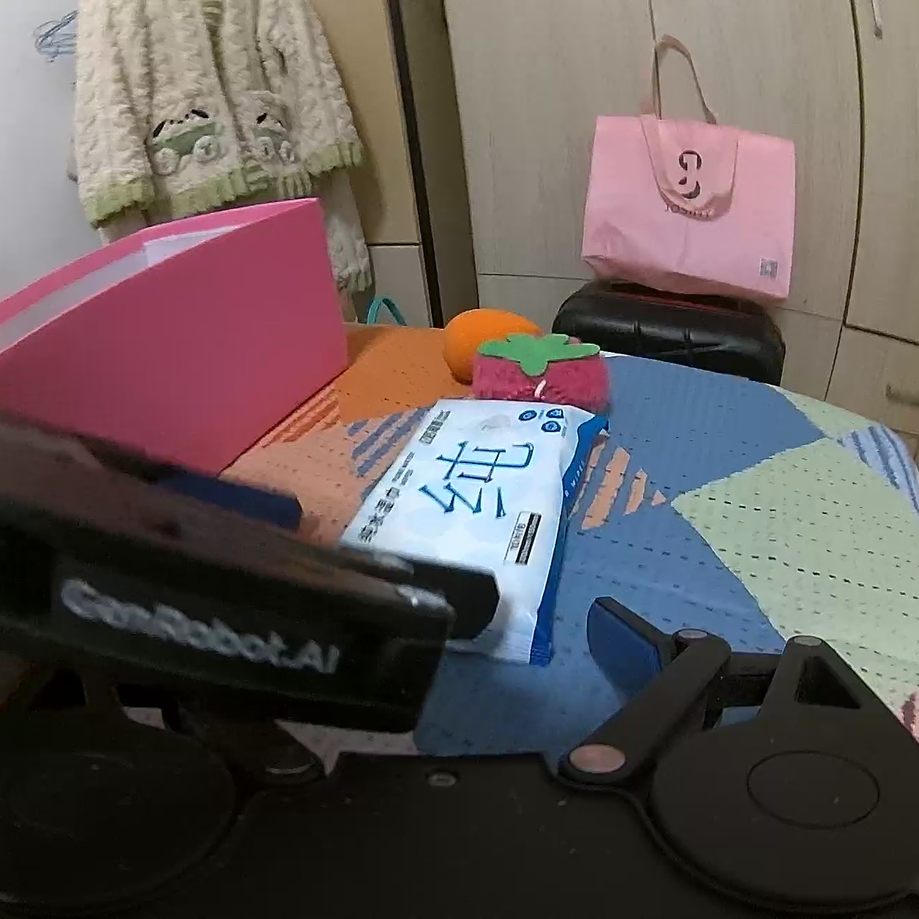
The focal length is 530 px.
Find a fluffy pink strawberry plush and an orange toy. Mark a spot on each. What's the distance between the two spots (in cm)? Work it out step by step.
Fluffy pink strawberry plush: pixel (519, 368), depth ≈ 23.6 cm
Orange toy: pixel (472, 326), depth ≈ 27.3 cm
Gap across the image ≈ 3.7 cm
Depth gap = 27.3 - 23.6 = 3.7 cm
Straight-line distance = √(gap across the image² + depth gap²) = √(3.7² + 3.7²) = 5.2 cm
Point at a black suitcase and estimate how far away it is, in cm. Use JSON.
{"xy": [712, 333], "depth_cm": 64.0}
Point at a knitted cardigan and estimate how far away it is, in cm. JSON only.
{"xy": [201, 103], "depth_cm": 65.2}
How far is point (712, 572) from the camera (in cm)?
16.8
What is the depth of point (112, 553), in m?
0.055
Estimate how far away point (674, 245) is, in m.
0.643
